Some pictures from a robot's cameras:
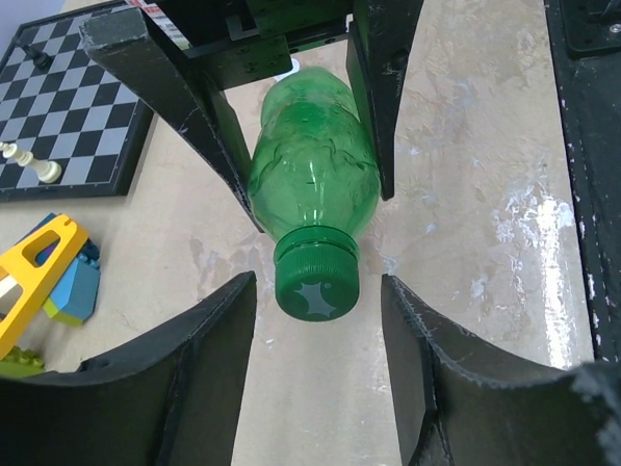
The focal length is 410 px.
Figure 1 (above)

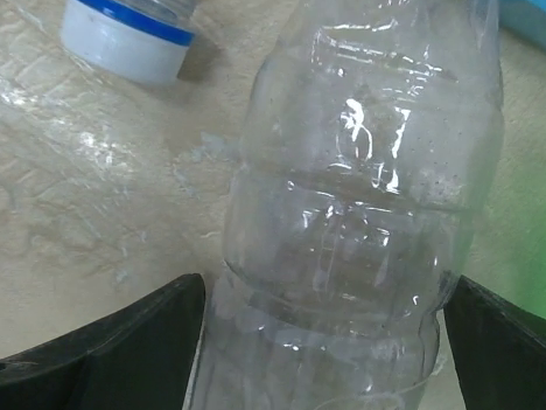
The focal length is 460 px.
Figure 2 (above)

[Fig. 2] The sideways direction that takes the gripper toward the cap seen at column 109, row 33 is left.
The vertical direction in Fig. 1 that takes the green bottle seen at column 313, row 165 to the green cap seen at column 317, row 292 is down.
